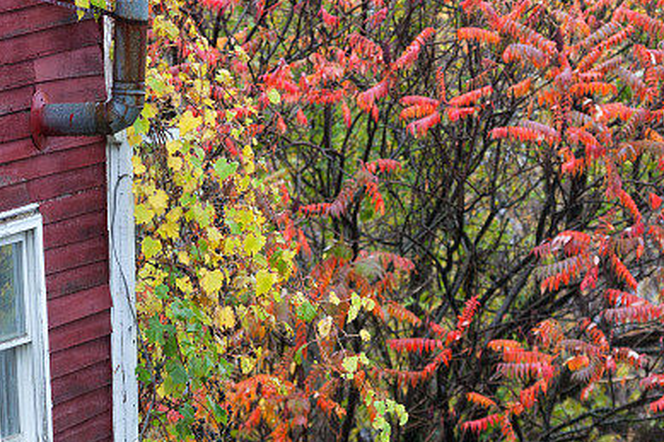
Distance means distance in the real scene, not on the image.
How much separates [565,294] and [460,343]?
1256 mm

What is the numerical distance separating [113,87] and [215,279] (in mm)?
3959

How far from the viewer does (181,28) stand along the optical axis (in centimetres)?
2784

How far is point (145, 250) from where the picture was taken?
747 inches

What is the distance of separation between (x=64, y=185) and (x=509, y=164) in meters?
15.4

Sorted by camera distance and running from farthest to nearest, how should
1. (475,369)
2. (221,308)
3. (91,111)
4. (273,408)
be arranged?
(475,369) > (273,408) > (221,308) > (91,111)

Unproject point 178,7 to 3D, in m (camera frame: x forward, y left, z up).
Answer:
(27.37, 1.45, 2.01)

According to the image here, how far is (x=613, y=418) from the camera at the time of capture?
110 feet

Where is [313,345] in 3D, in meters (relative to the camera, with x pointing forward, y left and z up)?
(29.73, 0.19, -1.28)

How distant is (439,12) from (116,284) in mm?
13474

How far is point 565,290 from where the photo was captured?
3125 cm

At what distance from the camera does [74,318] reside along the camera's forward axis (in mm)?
17192

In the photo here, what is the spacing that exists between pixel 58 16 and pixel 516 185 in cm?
1677

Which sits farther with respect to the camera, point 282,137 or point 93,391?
point 282,137

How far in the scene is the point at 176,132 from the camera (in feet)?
66.5

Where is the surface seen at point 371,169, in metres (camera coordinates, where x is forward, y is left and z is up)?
(28.56, -0.39, 0.50)

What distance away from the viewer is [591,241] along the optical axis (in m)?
27.9

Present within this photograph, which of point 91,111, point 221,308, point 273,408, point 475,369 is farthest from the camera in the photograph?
point 475,369

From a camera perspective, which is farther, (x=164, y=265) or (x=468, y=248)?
(x=468, y=248)

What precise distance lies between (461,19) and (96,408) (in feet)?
43.7

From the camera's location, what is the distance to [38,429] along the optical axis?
16757 mm

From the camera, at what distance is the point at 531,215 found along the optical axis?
34893mm

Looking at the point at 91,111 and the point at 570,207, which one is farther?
the point at 570,207
